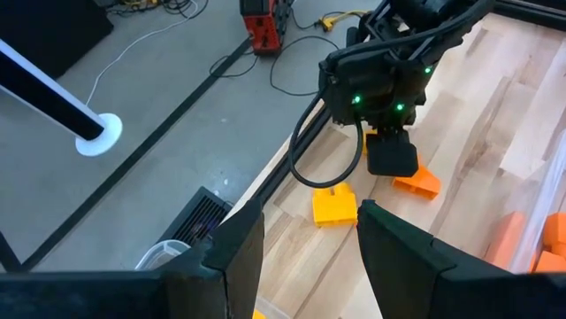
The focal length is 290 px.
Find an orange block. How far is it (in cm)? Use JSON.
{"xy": [509, 229], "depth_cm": 36.4}
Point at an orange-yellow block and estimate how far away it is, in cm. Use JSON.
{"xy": [334, 206], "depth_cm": 42.3}
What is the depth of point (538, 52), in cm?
51.6
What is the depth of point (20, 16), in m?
1.732
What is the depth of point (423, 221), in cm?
42.3
